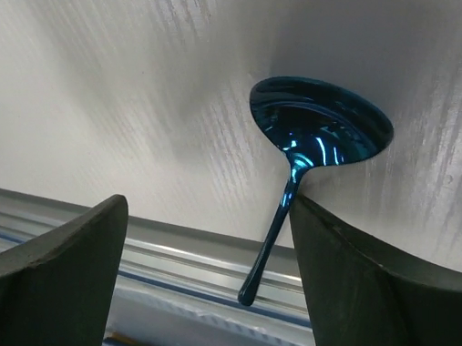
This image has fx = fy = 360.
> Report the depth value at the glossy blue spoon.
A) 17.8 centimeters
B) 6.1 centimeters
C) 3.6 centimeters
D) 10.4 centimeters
D) 10.4 centimeters
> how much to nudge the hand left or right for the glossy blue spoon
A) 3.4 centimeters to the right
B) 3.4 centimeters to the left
A) 3.4 centimeters to the right
